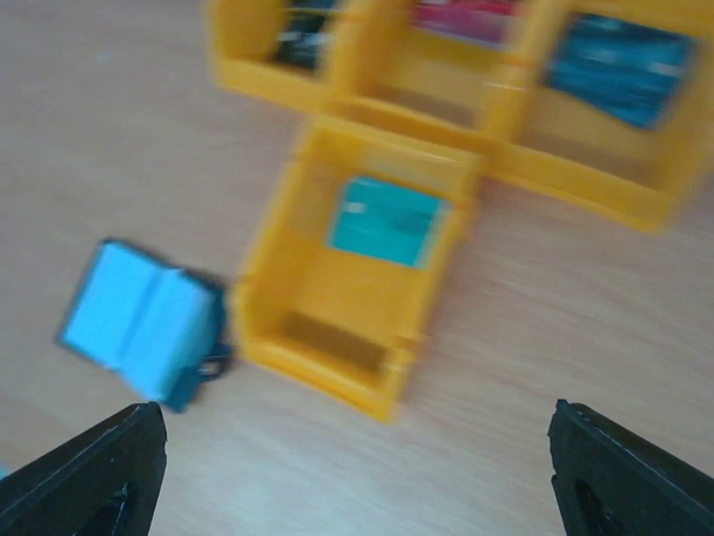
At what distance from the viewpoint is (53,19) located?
50.7cm

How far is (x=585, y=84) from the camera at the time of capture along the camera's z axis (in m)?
0.342

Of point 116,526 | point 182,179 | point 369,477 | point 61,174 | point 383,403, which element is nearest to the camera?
point 116,526

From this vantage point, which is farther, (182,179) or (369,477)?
(182,179)

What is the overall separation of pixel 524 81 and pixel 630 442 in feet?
0.853

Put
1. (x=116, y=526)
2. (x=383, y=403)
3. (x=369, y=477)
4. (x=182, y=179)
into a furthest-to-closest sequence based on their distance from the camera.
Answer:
(x=182, y=179) > (x=369, y=477) > (x=383, y=403) > (x=116, y=526)

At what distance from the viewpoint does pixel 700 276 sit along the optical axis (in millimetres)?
308

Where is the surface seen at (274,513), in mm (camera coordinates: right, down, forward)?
(-62, 184, 345)

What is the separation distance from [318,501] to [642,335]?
256 mm

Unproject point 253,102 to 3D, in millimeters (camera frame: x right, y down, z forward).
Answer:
(-95, -151, 420)

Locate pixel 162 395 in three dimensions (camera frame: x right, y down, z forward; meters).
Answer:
(-0.152, 0.099, 0.358)

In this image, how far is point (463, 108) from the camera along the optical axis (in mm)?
367

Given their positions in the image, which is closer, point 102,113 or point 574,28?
point 574,28

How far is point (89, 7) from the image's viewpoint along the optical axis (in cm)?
49.6

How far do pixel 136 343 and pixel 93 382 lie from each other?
6.8 centimetres

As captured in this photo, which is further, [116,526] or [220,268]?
[220,268]

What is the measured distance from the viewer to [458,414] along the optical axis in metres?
0.328

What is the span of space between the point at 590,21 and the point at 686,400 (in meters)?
0.281

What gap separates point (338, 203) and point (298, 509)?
9.24 inches

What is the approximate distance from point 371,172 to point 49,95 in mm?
376

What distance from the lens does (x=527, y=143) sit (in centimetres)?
35.0

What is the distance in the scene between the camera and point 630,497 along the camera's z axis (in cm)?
6.8

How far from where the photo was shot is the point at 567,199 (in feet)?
1.004
